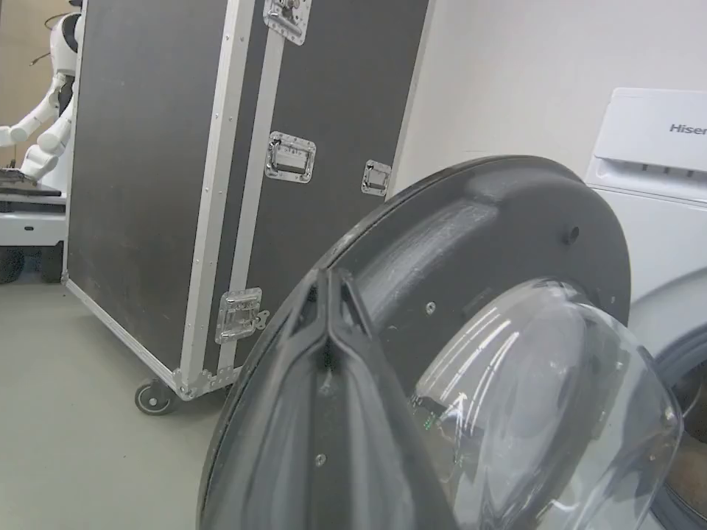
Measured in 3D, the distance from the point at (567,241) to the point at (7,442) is 1.13 m.
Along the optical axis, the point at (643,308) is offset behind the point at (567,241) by 0.19 m.
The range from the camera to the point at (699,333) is 0.44 m.
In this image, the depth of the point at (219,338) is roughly 0.80 m.
